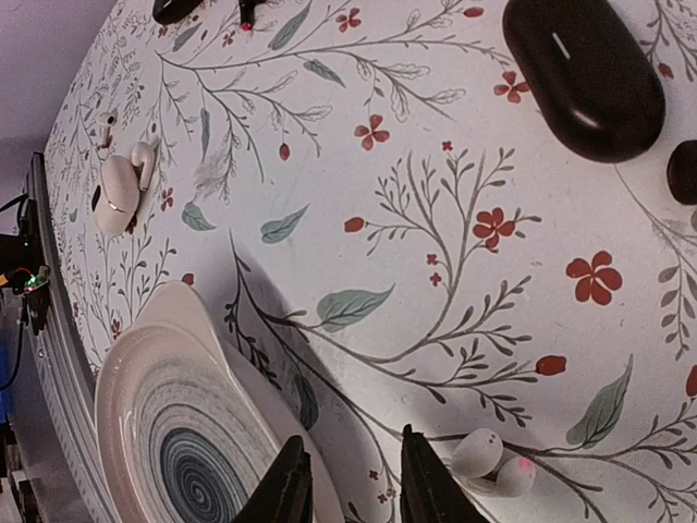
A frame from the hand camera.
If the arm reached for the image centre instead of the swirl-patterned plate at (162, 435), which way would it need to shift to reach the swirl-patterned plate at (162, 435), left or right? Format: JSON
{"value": "left"}
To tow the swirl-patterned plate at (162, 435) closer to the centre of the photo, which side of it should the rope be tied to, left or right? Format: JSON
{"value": "right"}
